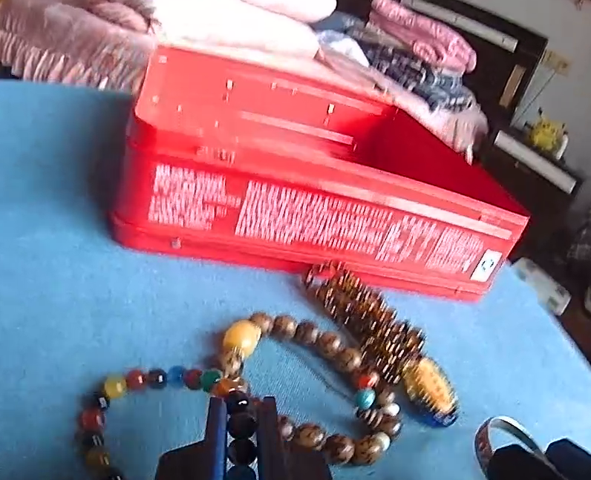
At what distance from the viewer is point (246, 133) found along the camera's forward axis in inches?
16.88

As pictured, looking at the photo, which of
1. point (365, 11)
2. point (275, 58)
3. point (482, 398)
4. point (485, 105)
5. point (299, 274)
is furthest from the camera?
point (365, 11)

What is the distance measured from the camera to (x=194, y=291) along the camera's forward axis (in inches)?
8.35

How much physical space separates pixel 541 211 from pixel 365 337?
2.136 meters

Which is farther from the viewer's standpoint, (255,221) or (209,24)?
(209,24)

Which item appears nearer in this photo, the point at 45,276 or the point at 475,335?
the point at 45,276

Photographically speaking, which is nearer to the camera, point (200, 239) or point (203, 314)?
point (203, 314)

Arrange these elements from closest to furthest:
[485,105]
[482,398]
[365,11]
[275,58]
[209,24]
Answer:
1. [482,398]
2. [209,24]
3. [275,58]
4. [485,105]
5. [365,11]

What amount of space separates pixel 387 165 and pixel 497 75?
7.548 feet

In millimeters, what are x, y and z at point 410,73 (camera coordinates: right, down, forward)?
(482, -686, 1749)

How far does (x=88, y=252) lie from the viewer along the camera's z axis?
0.208 m

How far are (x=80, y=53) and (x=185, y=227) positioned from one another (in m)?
1.184

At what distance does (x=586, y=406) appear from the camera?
24.4 cm

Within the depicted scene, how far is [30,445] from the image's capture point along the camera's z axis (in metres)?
0.118

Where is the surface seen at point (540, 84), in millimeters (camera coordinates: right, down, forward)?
(1390, -901, 2196)

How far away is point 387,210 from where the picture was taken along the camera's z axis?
0.242m

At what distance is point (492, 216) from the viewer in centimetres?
26.0

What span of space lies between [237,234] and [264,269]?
0.028m

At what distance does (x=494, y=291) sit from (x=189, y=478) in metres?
0.304

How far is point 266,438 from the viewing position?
0.095 metres

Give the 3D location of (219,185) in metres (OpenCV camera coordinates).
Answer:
(-0.036, -0.026, 0.214)

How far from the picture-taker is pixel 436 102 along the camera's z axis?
1.748 meters

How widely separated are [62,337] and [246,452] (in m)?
0.096
